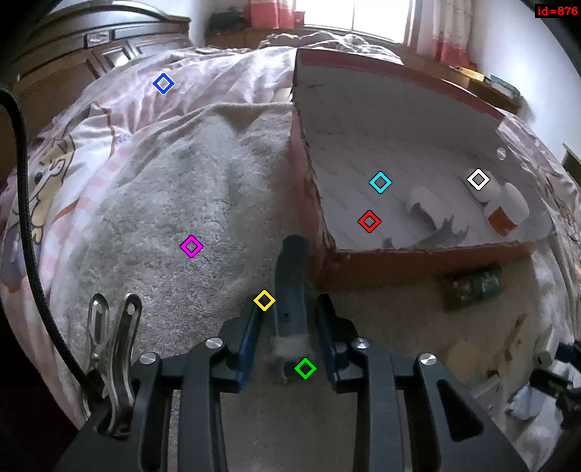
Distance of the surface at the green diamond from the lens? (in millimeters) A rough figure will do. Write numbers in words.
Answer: Ninety-two millimetres.
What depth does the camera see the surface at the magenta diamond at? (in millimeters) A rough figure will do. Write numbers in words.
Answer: One hundred twenty-nine millimetres.
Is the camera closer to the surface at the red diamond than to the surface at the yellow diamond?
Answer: No.
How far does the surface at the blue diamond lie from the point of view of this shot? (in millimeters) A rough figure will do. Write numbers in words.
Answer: Three hundred forty-two millimetres.
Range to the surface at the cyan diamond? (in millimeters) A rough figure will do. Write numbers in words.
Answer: One hundred seventy-three millimetres.
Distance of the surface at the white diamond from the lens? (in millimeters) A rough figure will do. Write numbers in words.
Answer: One hundred sixty-seven millimetres.
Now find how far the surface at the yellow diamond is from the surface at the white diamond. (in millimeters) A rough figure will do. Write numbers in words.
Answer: Two hundred forty millimetres.
